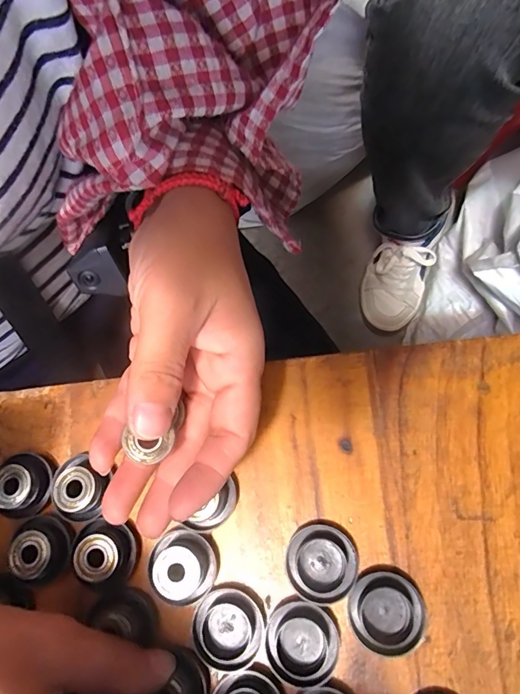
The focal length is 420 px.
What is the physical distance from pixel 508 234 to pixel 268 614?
561mm

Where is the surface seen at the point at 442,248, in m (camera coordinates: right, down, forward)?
(0.313, -0.168, 0.723)

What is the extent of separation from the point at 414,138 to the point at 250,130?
0.216 m

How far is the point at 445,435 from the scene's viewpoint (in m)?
0.206

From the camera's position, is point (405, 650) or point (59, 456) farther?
point (59, 456)

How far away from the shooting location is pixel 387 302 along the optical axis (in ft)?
2.331

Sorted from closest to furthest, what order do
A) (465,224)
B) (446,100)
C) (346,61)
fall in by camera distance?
(446,100), (346,61), (465,224)

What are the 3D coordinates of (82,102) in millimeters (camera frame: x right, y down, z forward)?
(-75, -104, 180)

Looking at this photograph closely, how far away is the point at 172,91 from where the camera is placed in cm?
18.0

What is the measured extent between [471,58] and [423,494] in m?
0.265

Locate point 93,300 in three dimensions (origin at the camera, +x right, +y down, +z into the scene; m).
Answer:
(-0.138, -0.038, 0.352)

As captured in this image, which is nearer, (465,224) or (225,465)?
(225,465)

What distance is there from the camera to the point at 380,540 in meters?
0.200

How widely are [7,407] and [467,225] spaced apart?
64.2cm

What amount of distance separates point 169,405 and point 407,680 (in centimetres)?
15.9

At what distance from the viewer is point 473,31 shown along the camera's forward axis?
0.252 m

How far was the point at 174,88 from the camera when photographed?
0.593 ft

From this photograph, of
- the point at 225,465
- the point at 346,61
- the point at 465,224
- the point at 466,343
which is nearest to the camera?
the point at 225,465

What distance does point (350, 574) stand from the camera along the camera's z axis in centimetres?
19.4

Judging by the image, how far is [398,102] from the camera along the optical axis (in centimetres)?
31.7

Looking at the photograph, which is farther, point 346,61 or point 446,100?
point 346,61

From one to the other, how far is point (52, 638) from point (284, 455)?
119 millimetres

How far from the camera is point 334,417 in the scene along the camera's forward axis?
21.6 cm
